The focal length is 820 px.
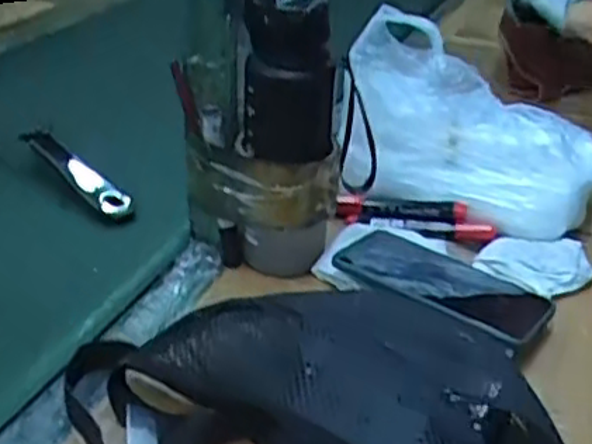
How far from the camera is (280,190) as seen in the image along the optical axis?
2.103 feet

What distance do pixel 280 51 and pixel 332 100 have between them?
57 mm

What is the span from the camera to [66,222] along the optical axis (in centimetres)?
76.4

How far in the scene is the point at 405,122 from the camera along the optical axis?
76.1 cm

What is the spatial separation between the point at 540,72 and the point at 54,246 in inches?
25.57

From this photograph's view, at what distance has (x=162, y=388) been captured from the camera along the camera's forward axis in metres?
0.546

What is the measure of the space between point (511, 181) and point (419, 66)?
14.5 cm

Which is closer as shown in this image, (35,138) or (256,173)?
(256,173)

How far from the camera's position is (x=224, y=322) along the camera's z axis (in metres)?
0.509

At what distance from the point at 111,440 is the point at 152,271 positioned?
0.615 feet

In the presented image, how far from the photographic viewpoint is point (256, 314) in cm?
49.7

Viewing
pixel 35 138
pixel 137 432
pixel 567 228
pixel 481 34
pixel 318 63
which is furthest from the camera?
pixel 481 34

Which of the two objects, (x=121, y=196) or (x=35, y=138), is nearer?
(x=121, y=196)

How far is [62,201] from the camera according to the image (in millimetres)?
770

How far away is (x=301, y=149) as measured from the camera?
642mm

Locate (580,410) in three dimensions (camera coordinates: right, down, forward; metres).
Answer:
(0.191, 0.128, 0.544)

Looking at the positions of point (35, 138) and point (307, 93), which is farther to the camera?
point (35, 138)

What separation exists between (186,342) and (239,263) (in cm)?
19.8

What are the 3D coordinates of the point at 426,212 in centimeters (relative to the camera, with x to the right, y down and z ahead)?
(11.9, -0.8, 73.8)

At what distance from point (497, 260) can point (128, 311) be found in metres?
0.306

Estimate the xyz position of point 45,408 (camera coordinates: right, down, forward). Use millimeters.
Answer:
(-163, 121, 536)

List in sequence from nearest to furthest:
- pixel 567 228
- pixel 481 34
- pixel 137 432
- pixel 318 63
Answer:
pixel 137 432, pixel 318 63, pixel 567 228, pixel 481 34

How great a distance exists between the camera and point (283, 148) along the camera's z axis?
0.646 metres
